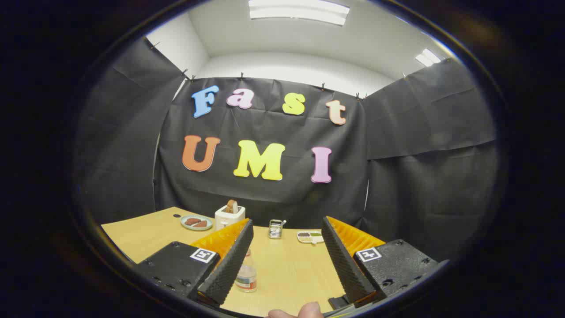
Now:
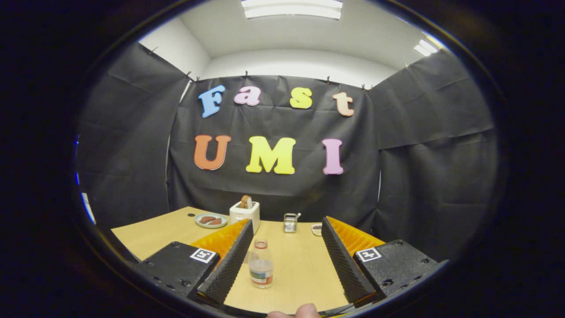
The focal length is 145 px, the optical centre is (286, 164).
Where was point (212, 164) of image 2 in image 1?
[199, 166]
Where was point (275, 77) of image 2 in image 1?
[270, 80]
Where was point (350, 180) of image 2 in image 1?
[338, 189]
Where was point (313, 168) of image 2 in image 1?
[301, 175]
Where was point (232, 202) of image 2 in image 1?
[218, 206]
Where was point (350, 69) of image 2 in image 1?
[346, 77]
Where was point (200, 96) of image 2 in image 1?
[193, 95]
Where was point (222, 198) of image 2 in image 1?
[208, 201]
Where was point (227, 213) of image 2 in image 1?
[212, 216]
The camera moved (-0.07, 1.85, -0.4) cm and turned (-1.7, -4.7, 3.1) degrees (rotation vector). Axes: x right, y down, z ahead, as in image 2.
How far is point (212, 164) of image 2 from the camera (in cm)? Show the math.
Same point in image 1: (199, 166)
Lens distortion: too large to triangulate
Depth ≈ 100.6 cm
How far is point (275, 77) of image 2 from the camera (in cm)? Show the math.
Same point in image 1: (270, 80)
Lens distortion: too large to triangulate
Depth ≈ 116.9 cm
